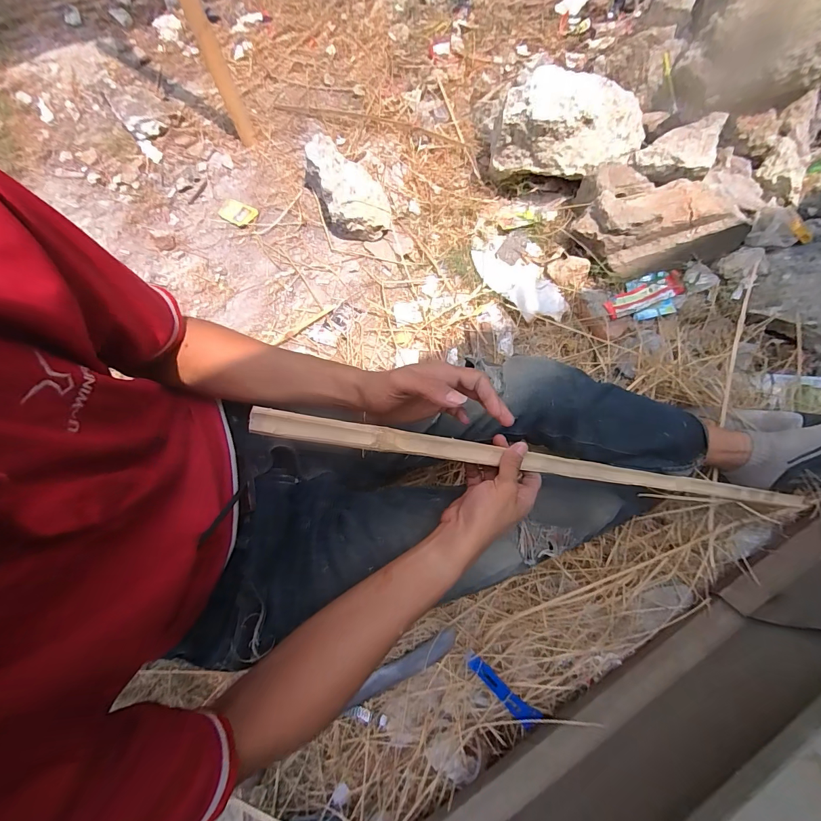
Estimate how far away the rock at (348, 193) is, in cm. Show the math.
Opposite edges: (316, 133), (373, 240)
Actual size ≈ 32.6 cm
Size in pixels = sqrt((373 - 316)^2 + (240 - 133)^2) = 121 px
Focal length ≈ 380 px
Distance from the camera = focal length * actual size / size in pixels = 380 * 32.6 / 121 = 102.4 cm
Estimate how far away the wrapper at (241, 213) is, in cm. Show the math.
Opposite edges: (222, 206), (254, 221)
Actual size ≈ 9.8 cm
Size in pixels = sqrt((254 - 222)^2 + (221 - 206)^2) = 35 px
Distance from the camera = focal length * actual size / size in pixels = 380 * 9.8 / 35 = 106.4 cm
